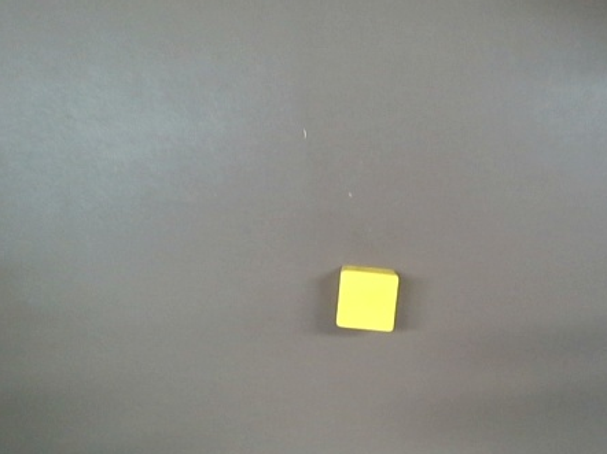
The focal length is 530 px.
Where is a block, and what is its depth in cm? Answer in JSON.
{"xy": [367, 290], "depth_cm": 45.4}
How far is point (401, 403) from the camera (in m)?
0.519
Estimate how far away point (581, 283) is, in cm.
50.9
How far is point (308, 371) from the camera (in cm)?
51.1
